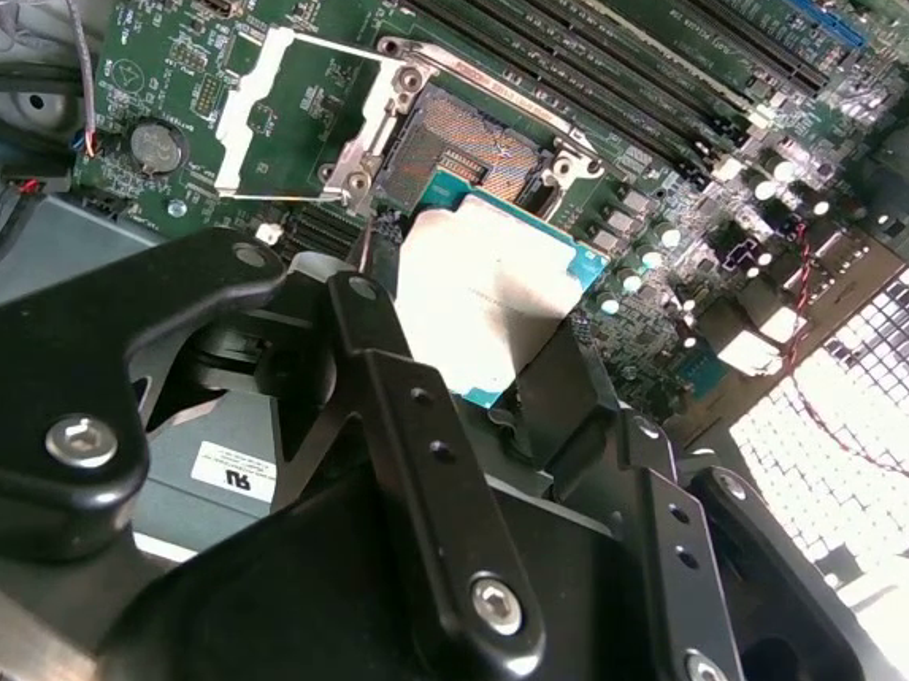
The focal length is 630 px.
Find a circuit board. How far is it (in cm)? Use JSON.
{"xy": [646, 103], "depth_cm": 24.0}
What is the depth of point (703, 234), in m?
0.273
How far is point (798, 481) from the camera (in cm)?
24.6
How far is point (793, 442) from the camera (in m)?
0.256
